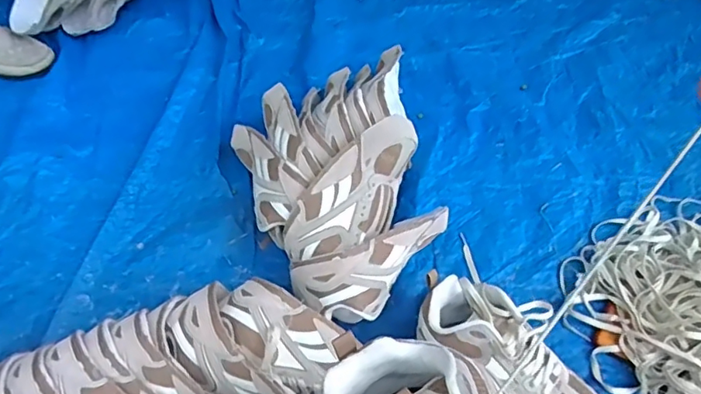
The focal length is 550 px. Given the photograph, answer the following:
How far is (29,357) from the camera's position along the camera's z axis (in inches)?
24.26

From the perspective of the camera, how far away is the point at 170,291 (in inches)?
31.63

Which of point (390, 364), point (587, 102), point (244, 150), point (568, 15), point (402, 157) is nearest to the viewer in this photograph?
point (390, 364)

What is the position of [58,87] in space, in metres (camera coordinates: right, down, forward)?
(-0.535, -0.201, 1.001)

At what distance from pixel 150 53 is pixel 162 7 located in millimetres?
118

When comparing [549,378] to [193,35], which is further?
[193,35]

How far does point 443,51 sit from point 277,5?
1.144 feet

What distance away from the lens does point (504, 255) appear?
796mm

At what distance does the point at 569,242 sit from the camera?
0.796m

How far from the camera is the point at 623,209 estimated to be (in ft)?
2.693

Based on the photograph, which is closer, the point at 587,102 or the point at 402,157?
the point at 402,157

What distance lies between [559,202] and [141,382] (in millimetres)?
629

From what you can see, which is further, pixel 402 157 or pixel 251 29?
pixel 251 29

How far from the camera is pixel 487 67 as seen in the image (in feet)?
3.199

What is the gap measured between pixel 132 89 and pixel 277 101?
35.6 cm

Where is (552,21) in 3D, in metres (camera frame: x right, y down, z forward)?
(0.371, -0.322, 1.002)

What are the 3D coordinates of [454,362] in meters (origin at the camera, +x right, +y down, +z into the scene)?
(0.068, 0.108, 0.357)

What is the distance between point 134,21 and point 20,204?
427 millimetres

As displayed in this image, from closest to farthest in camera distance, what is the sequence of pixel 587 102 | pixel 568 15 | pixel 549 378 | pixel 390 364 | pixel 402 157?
pixel 390 364 < pixel 549 378 < pixel 402 157 < pixel 587 102 < pixel 568 15

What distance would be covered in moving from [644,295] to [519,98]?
1.252ft

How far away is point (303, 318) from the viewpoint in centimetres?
63.2

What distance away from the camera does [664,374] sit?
0.675m

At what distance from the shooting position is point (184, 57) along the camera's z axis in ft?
3.368
